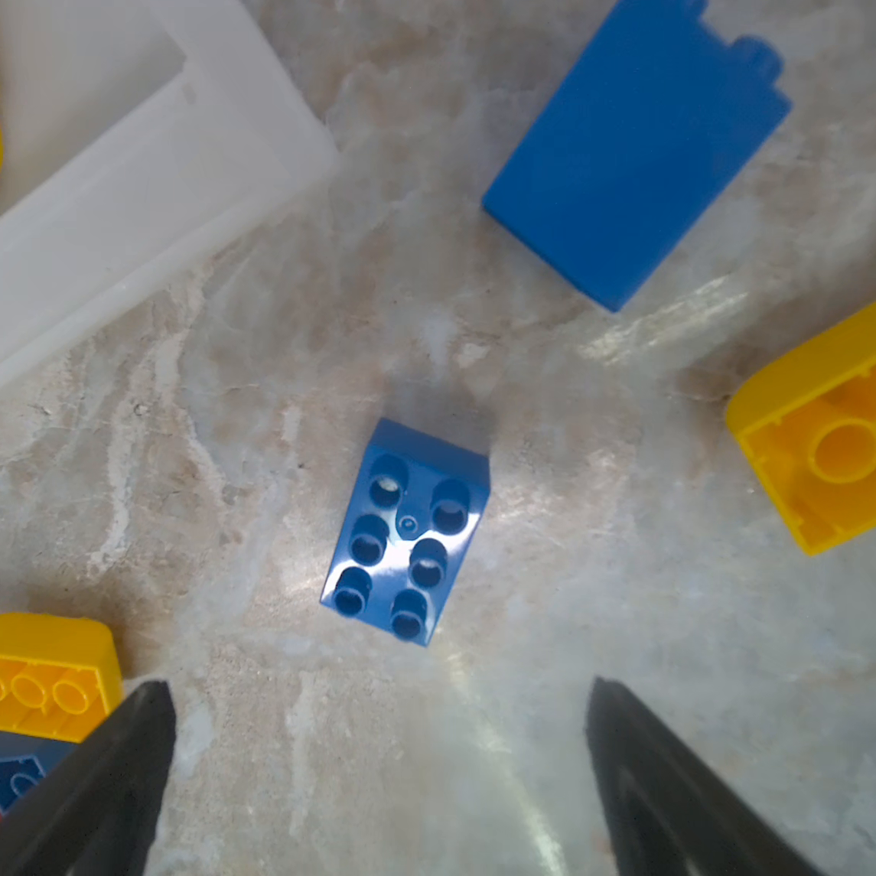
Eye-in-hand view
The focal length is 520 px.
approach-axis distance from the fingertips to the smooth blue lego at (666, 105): 3.4 centimeters
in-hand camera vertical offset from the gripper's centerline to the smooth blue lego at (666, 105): Up by 9.3 centimeters
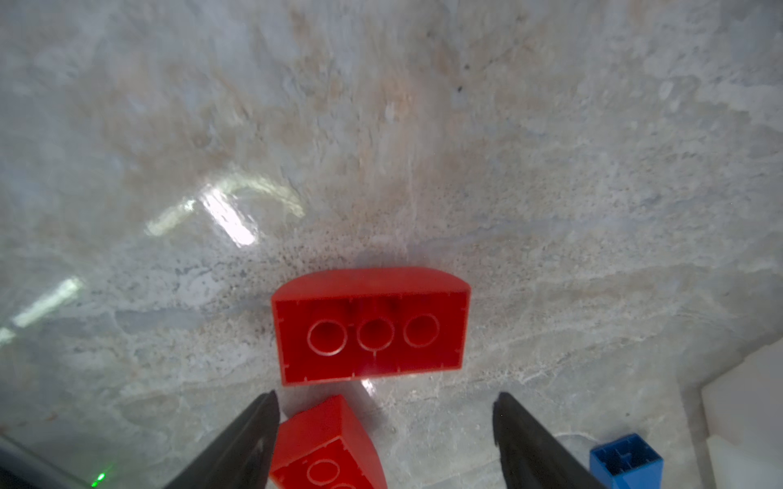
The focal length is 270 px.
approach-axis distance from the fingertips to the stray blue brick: 2.5 centimeters
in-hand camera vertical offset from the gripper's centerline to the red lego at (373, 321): Up by 2.5 centimeters
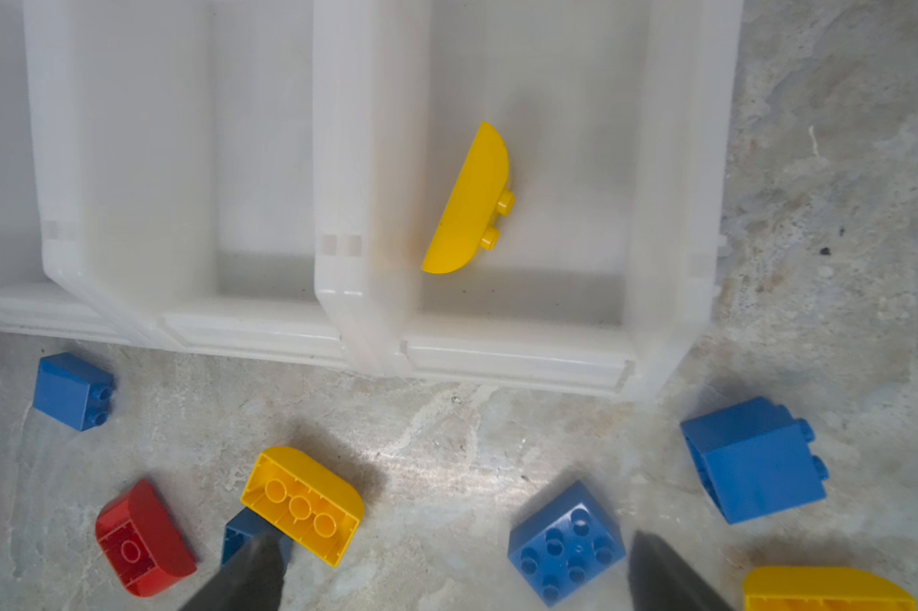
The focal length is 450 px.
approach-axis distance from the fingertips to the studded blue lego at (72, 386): 15.3 centimeters
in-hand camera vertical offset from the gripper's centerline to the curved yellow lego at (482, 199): Up by 4.2 centimeters
